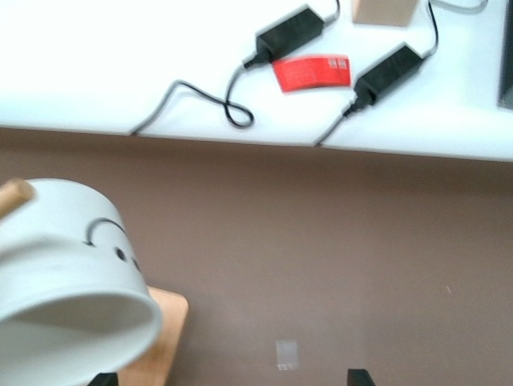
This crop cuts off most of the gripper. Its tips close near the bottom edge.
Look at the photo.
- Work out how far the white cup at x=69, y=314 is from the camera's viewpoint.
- About 233mm
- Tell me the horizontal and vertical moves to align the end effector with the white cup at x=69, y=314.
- Left: 105mm and up: 7mm
